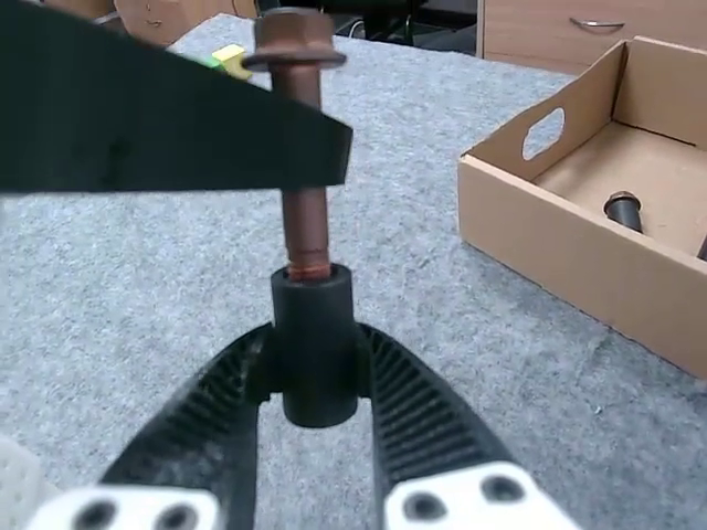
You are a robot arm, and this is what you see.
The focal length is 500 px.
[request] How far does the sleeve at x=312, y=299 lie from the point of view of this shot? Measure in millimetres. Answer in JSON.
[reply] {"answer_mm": 114}
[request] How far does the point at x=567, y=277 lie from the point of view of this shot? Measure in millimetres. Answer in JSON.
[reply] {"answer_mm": 256}
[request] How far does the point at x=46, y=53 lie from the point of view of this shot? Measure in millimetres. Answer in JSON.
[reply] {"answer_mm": 60}
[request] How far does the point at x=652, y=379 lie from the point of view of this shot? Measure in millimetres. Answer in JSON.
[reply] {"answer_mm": 236}
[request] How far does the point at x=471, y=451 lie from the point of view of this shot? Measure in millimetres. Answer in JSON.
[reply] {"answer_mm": 86}
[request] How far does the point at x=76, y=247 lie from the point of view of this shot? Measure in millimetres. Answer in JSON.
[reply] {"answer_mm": 386}
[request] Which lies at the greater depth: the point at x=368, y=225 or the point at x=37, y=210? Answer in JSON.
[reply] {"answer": "point at x=37, y=210"}
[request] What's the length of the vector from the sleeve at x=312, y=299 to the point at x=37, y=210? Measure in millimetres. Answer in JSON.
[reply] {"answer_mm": 414}
